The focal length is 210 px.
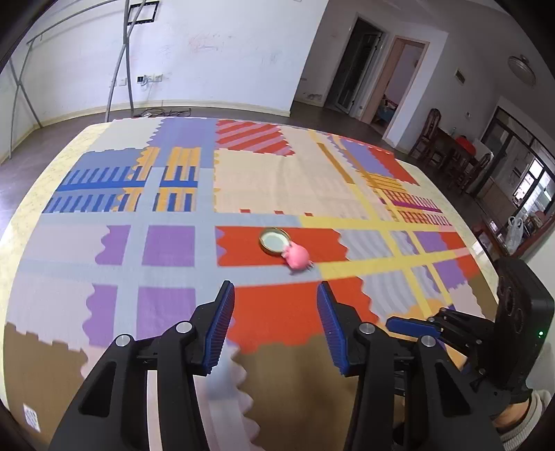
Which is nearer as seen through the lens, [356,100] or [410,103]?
[410,103]

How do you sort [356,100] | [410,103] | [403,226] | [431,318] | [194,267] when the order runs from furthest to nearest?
[356,100]
[410,103]
[403,226]
[194,267]
[431,318]

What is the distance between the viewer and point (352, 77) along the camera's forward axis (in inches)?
123.50

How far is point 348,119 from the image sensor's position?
3.23m

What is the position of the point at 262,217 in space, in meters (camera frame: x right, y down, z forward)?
(-0.020, -0.025, 0.303)

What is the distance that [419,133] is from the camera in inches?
100.52

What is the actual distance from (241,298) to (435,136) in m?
3.84

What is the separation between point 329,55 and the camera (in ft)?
8.00

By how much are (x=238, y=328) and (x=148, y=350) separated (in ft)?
0.44

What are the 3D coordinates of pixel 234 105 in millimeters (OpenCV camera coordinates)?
(-441, -1358, 1923)

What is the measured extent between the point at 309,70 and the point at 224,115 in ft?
6.53

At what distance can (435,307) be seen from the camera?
27.2cm

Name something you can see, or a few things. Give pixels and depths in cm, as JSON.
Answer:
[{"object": "patterned cloth", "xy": [284, 183], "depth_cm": 37.7}, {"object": "pink toy", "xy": [298, 258], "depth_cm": 24.4}, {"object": "round lid", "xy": [273, 239], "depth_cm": 27.5}]

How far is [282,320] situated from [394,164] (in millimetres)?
725

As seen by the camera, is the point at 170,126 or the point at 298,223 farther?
the point at 170,126

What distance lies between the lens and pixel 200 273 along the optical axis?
218mm

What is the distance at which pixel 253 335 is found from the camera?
0.623 feet

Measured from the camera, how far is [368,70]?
2800 mm
